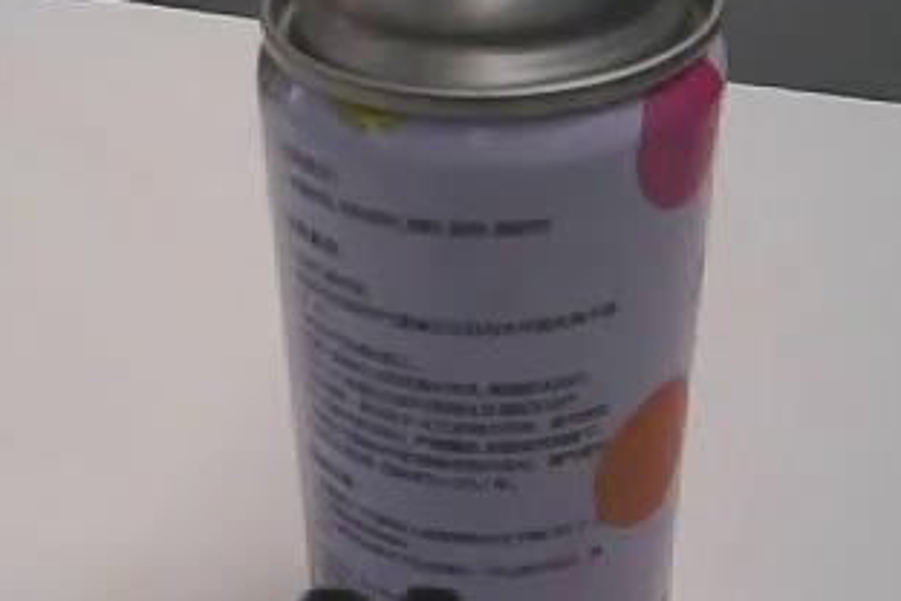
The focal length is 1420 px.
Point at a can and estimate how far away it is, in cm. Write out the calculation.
Location: (495, 310)
Edges: (276, 225), (701, 270)
Size in pixels = √((701 − 276)² + (270 − 225)²) = 427 px
Physical size ≈ 5.6 cm
Depth = focal length × physical size ÷ size in pixels = 1420 × 5.6 ÷ 427 = 18.6 cm
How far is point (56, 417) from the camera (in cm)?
33.0
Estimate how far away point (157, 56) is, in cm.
49.1
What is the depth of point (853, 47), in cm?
71.7
